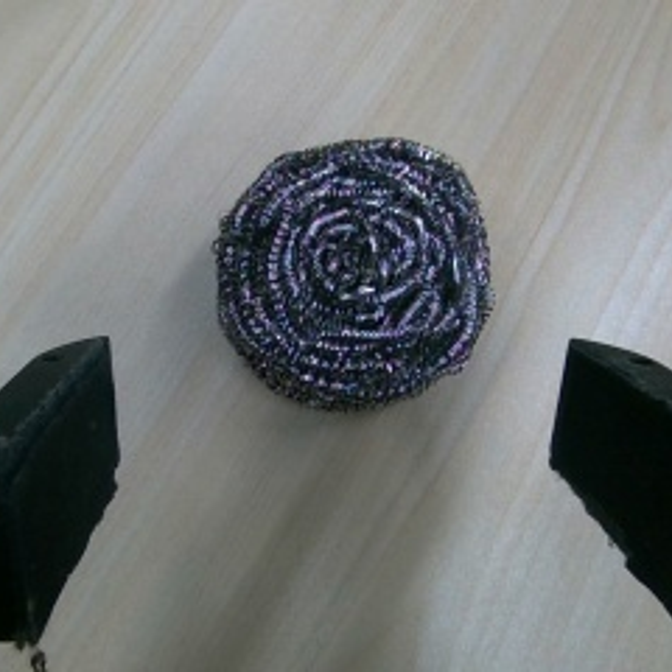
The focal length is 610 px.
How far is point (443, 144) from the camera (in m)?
0.166
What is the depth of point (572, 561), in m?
0.142
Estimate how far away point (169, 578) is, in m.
0.143
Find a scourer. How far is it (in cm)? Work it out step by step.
Location: (357, 275)
Endpoints: (220, 289), (487, 259)
Apparent size = √((487 - 220)² + (289 - 259)²) = 269 px
Actual size ≈ 5.4 cm
Depth = focal length · actual size / apparent size = 610 · 5.4 / 269 = 12.2 cm
